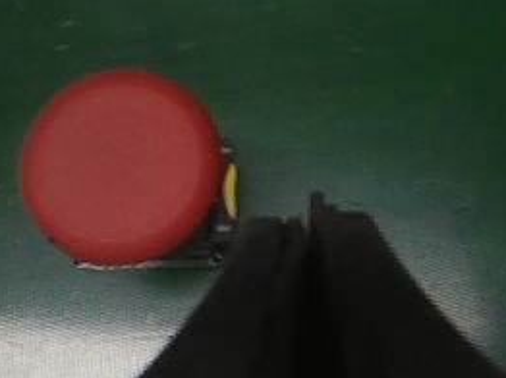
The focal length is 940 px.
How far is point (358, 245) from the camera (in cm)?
10.9
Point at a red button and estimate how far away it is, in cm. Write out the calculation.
Position in the image: (118, 172)
Edge pixels: (49, 238), (193, 95)
Size in the image = √((193 - 49)² + (238 - 95)²) = 203 px
True size ≈ 3.8 cm
Distance from the camera = focal length × true size / size in the image = 940 × 3.8 / 203 = 17.6 cm
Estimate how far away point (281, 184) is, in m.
0.255
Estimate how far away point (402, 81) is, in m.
0.264
